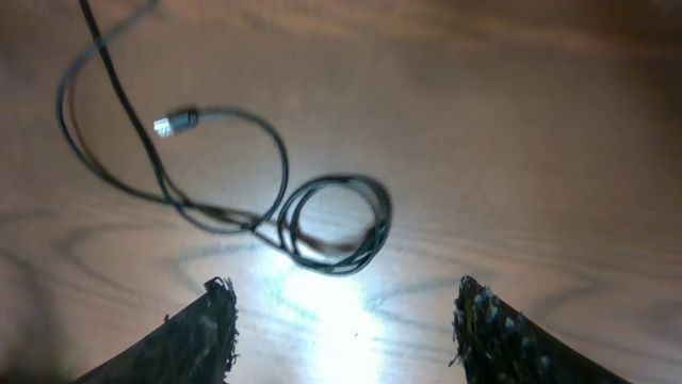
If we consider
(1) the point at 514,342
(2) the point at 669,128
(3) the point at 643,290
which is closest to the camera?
(1) the point at 514,342

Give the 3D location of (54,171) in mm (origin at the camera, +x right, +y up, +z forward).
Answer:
(-266, 18, 321)

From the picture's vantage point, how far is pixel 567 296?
0.959 ft

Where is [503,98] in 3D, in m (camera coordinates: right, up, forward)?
(0.130, 0.072, 0.271)

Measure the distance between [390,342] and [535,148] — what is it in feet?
0.687

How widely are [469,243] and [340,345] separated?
15.1 cm

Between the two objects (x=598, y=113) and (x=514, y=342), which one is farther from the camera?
(x=598, y=113)

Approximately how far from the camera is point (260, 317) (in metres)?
0.326

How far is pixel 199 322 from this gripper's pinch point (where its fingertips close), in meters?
0.036

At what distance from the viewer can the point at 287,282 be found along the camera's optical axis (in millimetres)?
317

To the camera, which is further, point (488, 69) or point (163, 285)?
point (163, 285)

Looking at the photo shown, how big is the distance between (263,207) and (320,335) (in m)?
0.131

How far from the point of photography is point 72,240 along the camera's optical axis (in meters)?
0.332

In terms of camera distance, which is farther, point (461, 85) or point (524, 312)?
point (524, 312)

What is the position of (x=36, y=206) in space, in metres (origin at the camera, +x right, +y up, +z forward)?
(-0.290, -0.015, 0.330)

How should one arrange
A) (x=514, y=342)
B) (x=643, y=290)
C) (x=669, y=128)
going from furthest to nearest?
(x=643, y=290)
(x=669, y=128)
(x=514, y=342)

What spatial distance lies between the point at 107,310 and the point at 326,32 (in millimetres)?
338

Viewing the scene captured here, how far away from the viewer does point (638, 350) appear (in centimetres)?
29.4

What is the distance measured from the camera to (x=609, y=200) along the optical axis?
0.904 ft

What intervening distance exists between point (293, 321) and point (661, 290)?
314mm

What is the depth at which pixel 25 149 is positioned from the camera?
12.63 inches

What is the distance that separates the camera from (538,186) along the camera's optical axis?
279 millimetres

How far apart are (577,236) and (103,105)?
1.384ft

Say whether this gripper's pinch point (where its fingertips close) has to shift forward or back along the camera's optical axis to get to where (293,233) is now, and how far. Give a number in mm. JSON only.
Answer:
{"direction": "forward", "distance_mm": 210}

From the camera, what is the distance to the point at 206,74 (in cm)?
29.2

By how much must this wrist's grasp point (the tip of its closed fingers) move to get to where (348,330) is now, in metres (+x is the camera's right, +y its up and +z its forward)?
(0.011, -0.094, 0.224)

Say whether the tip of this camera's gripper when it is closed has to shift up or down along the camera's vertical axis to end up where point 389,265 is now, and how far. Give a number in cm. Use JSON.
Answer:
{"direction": "down", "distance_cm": 3.1}
